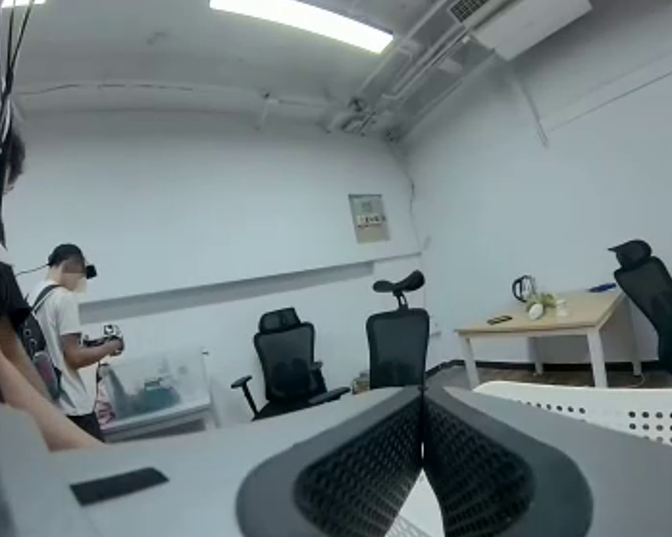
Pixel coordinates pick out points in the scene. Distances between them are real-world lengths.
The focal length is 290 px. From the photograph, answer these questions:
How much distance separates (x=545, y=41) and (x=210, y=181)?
3229 millimetres

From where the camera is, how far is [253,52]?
7.346ft

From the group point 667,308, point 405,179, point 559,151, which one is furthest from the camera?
point 405,179

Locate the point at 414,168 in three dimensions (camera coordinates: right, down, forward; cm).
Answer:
(95.0, -126.5, 344.2)

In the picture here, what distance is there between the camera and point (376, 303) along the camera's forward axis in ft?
10.550

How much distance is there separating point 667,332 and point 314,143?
3416mm

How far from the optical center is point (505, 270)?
2.456m

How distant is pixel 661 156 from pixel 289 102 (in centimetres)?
308.5

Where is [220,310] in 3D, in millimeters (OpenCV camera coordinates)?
(-995, 362, 2572)

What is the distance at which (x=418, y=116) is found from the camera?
305.6 centimetres

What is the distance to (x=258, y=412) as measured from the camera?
2.187m

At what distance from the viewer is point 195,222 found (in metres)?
2.521

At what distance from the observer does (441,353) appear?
3384mm

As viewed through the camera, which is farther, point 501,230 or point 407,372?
point 501,230

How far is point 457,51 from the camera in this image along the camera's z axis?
7.407 ft

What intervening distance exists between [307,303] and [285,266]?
0.405m

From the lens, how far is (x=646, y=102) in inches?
42.47

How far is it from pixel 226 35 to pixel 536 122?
269.0 centimetres

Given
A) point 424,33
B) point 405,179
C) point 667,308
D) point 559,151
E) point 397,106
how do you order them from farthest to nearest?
point 405,179
point 397,106
point 424,33
point 559,151
point 667,308

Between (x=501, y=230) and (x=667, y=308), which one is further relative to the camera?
(x=501, y=230)

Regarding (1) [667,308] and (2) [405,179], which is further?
(2) [405,179]

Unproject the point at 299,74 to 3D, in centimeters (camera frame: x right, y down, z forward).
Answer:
(-45.1, -186.4, 258.2)

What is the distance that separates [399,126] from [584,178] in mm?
2388
